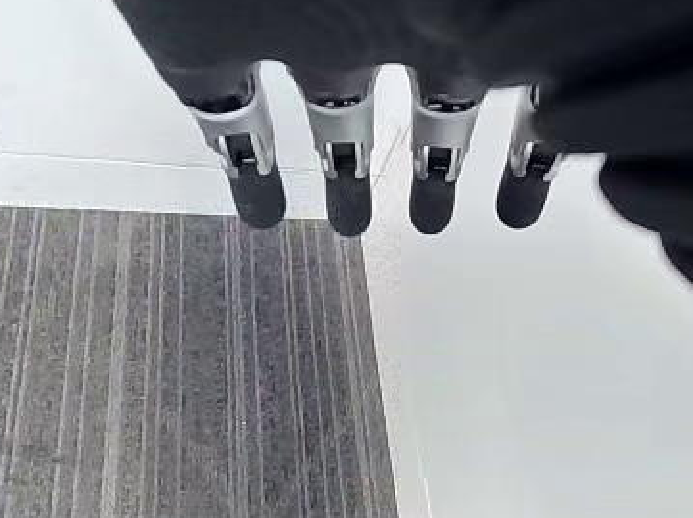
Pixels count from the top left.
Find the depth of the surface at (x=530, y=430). approximately 0.373 m
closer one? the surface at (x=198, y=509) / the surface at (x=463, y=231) the surface at (x=463, y=231)
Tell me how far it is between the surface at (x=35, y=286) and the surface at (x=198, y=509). approximately 0.271 m
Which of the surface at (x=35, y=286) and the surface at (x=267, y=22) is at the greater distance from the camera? the surface at (x=35, y=286)
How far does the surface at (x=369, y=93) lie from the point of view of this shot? approximately 0.125 m
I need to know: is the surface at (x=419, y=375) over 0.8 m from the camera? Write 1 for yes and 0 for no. 0
